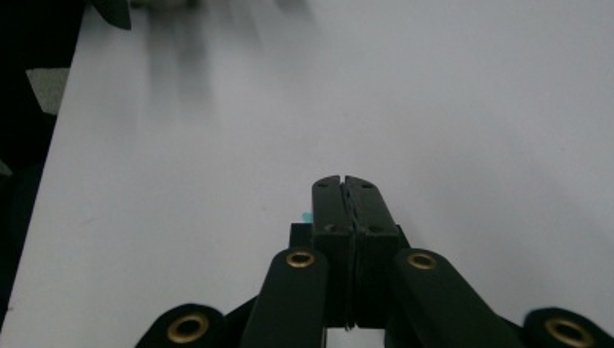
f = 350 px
<question>Would you say the point at <214, 266> lies more than 30 cm from where the camera is?
(A) No (B) Yes</question>
<answer>(A) No</answer>
<question>If you stretched a string from the point at <173, 192> straight to the point at <242, 234>, how long would it be?
(A) 11.1 cm (B) 4.8 cm (C) 7.3 cm</question>
<answer>(B) 4.8 cm</answer>
<question>Camera distance of the point at <136, 174>?
(A) 4.5 cm (B) 37.5 cm (C) 18.5 cm (D) 9.1 cm</question>
<answer>(C) 18.5 cm</answer>
<question>does the point at <242, 234> exceed 11 cm in distance from the camera
(A) No (B) Yes</question>
<answer>(B) Yes</answer>
<question>The point at <231, 41> and the point at <173, 192>: which of them is farther from the lens?
(A) the point at <173, 192> (B) the point at <231, 41></question>
<answer>(B) the point at <231, 41></answer>
<question>What is the depth value of the point at <442, 128>?
(A) 17.3 cm (B) 174.2 cm (C) 37.4 cm (D) 80.7 cm</question>
<answer>(A) 17.3 cm</answer>
<question>distance camera the point at <329, 79>
(A) 20.8 cm (B) 183.8 cm (C) 88.8 cm (D) 42.9 cm</question>
<answer>(A) 20.8 cm</answer>
<question>Estimate the distance that separates the point at <442, 128> and the point at <136, 174>.
(A) 16.2 cm (B) 32.0 cm</question>
<answer>(A) 16.2 cm</answer>
